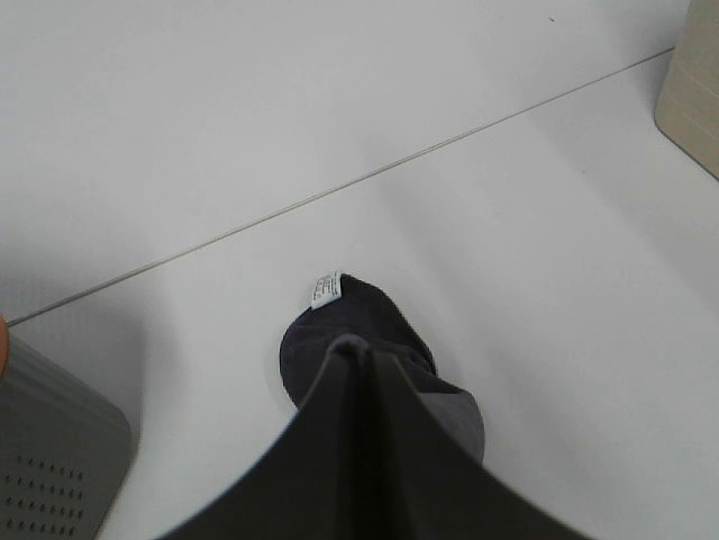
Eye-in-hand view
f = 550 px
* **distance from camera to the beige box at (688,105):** 45 cm
